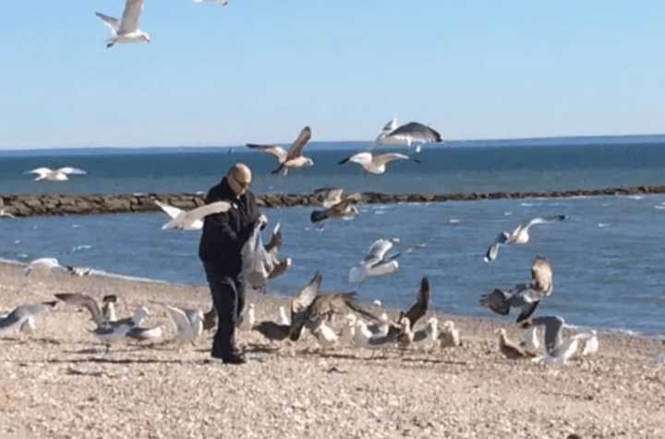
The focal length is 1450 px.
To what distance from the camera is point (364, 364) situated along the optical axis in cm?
1392

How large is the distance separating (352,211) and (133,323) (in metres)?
2.71

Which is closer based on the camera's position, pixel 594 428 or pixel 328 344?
pixel 594 428

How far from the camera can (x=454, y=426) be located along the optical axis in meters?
10.6

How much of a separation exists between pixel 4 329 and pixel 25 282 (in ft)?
41.9

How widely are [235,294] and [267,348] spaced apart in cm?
233

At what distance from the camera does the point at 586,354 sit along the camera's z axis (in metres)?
15.9

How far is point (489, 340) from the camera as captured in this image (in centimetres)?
1808

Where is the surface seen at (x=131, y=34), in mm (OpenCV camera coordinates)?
(-1829, -1682, 13156)

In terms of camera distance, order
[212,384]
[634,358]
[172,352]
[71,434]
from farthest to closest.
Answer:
[634,358] → [172,352] → [212,384] → [71,434]

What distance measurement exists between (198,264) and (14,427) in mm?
24712

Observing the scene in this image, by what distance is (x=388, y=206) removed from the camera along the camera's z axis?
68.4 meters

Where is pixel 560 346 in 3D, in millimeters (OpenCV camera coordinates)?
(2314, 1286, 14688)

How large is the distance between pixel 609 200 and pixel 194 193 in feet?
74.6

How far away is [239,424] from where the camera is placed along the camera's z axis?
1016 cm

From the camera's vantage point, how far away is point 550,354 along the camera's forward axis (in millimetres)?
14578

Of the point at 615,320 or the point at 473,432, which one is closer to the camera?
the point at 473,432

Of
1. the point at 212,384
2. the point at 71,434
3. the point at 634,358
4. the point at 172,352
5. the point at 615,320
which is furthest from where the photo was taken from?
the point at 615,320

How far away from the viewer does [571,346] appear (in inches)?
583

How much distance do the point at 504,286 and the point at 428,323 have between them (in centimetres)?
1209

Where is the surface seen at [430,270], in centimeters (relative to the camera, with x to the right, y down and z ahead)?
(214, 111, 3148)

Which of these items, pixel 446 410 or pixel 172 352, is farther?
pixel 172 352

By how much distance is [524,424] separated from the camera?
10.8 m
